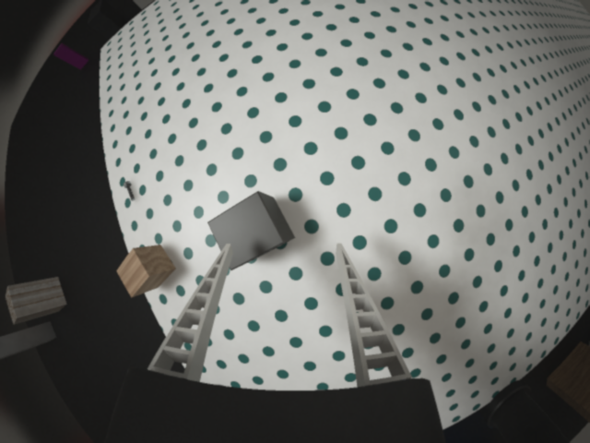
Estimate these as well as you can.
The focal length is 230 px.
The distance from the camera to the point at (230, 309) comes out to twenty-four centimetres.
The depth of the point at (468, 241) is twenty centimetres.
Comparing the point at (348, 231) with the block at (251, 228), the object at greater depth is the point at (348, 231).
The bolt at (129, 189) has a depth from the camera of twenty-six centimetres.
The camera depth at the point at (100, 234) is one hundred twelve centimetres.
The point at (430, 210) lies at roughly twenty-one centimetres from the camera.
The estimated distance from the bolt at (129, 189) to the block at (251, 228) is twenty-one centimetres.
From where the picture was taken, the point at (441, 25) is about twenty centimetres away.
